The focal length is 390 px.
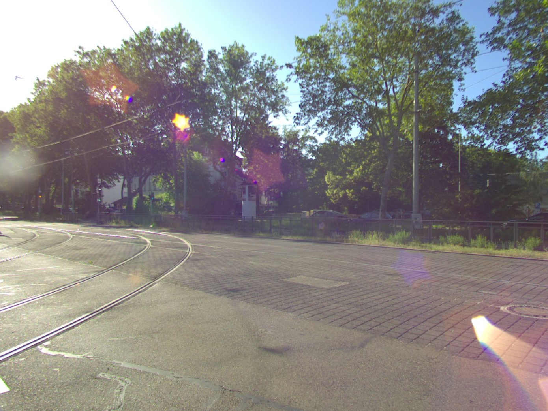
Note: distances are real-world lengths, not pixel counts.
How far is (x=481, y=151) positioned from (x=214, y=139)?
51.3 m

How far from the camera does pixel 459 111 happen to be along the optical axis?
28.5m

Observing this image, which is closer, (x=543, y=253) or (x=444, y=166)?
(x=543, y=253)

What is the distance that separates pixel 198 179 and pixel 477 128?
48.0 m

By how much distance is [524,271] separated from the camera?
824 cm

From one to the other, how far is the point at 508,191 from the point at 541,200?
2992 cm

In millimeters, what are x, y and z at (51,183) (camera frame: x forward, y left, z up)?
(80095, 44225, 4222)

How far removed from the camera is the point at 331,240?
1578 centimetres

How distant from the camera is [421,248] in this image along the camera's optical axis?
12882 mm

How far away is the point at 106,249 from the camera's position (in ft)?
42.3

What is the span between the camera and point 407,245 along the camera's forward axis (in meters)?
13.6

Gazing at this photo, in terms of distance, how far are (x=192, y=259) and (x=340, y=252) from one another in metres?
4.45

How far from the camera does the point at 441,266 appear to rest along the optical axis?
8.92m

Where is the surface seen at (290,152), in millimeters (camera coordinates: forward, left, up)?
(63940, -2720, 8368)

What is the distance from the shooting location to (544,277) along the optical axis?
7.55m

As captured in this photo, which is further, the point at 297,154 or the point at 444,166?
the point at 297,154

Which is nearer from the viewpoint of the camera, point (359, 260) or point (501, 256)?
point (359, 260)

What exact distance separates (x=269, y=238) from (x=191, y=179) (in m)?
50.2

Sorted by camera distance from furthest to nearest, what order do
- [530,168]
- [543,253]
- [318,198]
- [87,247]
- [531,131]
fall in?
[318,198] → [530,168] → [531,131] → [87,247] → [543,253]

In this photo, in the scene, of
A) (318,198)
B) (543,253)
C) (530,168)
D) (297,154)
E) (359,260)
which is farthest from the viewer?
(297,154)

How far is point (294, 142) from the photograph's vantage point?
6038cm

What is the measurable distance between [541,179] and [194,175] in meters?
50.8

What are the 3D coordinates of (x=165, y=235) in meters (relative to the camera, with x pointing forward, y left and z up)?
(20.36, 5.55, -1.49)
